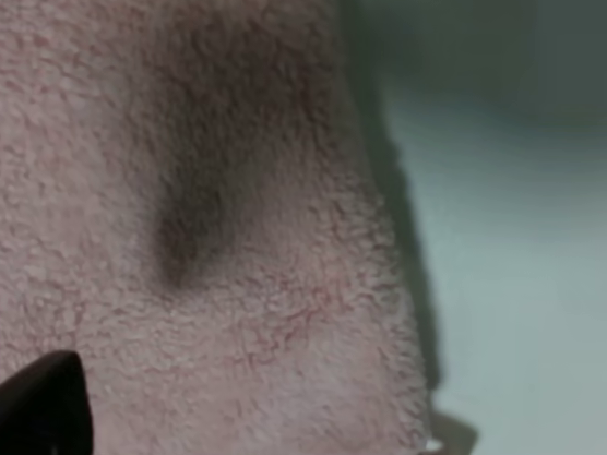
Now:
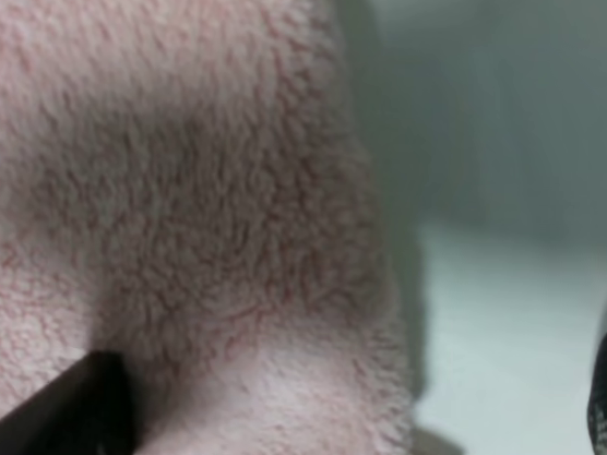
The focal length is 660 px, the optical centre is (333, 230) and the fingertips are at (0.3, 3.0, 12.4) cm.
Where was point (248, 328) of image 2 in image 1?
[301, 325]
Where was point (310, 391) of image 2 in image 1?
[348, 375]
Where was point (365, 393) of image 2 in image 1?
[388, 374]
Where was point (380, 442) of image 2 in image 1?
[402, 414]
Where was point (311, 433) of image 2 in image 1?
[351, 410]
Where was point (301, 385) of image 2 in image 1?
[342, 370]
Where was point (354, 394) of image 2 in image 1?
[381, 375]
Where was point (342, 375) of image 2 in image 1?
[371, 361]
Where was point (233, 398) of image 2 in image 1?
[291, 382]
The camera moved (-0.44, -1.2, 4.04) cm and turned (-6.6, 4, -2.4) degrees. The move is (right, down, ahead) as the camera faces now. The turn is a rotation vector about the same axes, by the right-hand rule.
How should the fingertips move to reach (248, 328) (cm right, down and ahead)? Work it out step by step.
Same point in image 1: (301, 325)
Lens distortion: small
Without the rotation = (301, 325) rotated by (6.6, -4, 2.4) degrees = (253, 246)
Parallax in y = 246 − 328 = -82 px
Pixels from centre = 246 − 230 = 16 px
Depth = (focal length × move down − pixels from centre × move ahead) / parallax = (660 × (-1.2) − 16 × 4.04) / (-82) = (-792 − 64.64) / (-82) = -856.64 / (-82) = 10.4 cm
Right of the camera = (x − centre x) × depth / focal length = (248 − 333) × 10.4 / 660 = -1.3 cm
Down from the camera = (y − centre y) × depth / focal length = (328 − 230) × 10.4 / 660 = 1.5 cm
From the fingertips = (right, down, depth) − fingertips = (-1.3, 1.5, 10.4) − (0.3, 3.0, 12.4) = (-1.6, -1.5, -2.0) cm
If I closed now, would that point be between the fingertips? no
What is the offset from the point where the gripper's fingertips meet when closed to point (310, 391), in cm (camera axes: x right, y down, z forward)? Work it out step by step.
Same point in image 1: (348, 375)
Lens distortion: small
Without the rotation = (348, 375) rotated by (6.6, -4, 2.4) degrees = (298, 297)
Parallax in y = 297 − 391 = -94 px
Pixels from centre = 297 − 230 = 67 px
Depth = (focal length × move down − pixels from centre × move ahead) / parallax = (660 × (-1.2) − 67 × 4.04) / (-94) = (-792 − 270.68) / (-94) = -1062.68 / (-94) = 11.3 cm
Right of the camera = (x − centre x) × depth / focal length = (310 − 333) × 11.3 / 660 = -0.4 cm
Down from the camera = (y − centre y) × depth / focal length = (391 − 230) × 11.3 / 660 = 2.8 cm
From the fingertips = (right, down, depth) − fingertips = (-0.4, 2.8, 11.3) − (0.3, 3.0, 12.4) = (-0.7, -0.2, -1.1) cm
If I closed now, would that point be between the fingertips? yes
